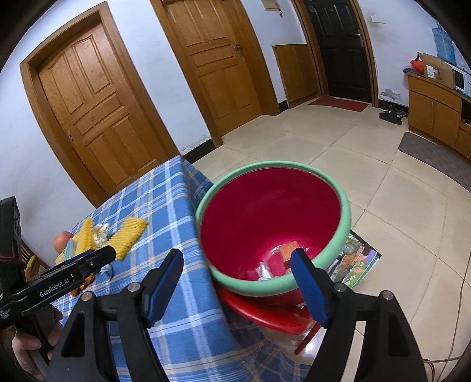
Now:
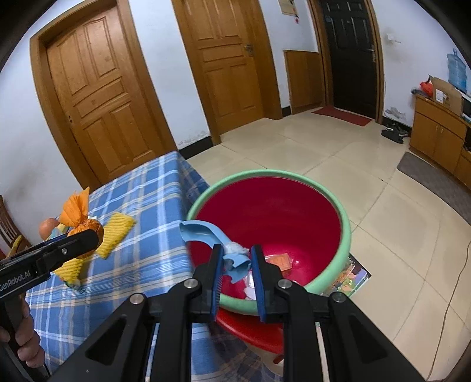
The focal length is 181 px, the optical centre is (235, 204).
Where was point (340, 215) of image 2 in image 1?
[339, 196]
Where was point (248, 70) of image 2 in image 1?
[241, 70]
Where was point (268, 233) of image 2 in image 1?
[275, 223]
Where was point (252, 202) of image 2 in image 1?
[256, 194]
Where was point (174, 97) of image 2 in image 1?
[171, 105]
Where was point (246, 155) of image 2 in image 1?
[249, 154]
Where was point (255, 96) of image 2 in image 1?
[251, 95]
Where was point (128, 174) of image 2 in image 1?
[135, 182]
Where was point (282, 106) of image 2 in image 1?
[278, 101]
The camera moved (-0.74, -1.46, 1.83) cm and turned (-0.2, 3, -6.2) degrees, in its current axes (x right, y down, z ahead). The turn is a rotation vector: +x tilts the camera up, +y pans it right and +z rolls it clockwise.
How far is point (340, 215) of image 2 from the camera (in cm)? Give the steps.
Match in image 1: (339, 196)
Lens distortion: too large to triangulate
Estimated depth ≈ 21.8 cm
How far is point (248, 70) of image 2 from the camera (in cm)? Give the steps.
Match in image 1: (241, 70)
Lens distortion: too large to triangulate
Estimated depth ≈ 170.7 cm
